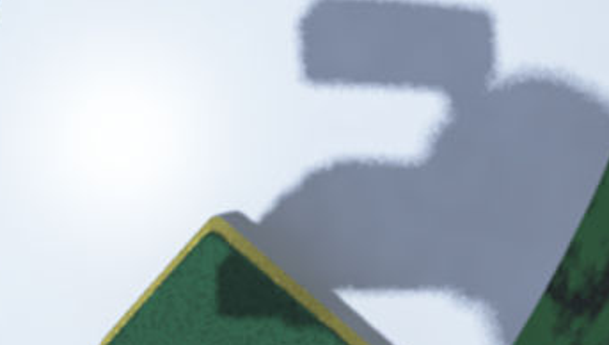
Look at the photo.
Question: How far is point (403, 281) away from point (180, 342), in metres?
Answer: Point (180, 342) lies at a distance from point (403, 281) of about 0.082 meters.

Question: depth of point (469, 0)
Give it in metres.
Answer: The camera's distance to point (469, 0) comes out to 0.165 meters.

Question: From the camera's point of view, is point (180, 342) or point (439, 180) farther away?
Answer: Comparing how far point (439, 180) and point (180, 342) are from the camera, the farther is point (439, 180).

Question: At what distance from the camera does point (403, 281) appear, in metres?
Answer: Measured from the camera, point (403, 281) is 0.177 meters away.

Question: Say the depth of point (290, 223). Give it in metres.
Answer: From the viewpoint of this photo, point (290, 223) is 0.169 meters away.

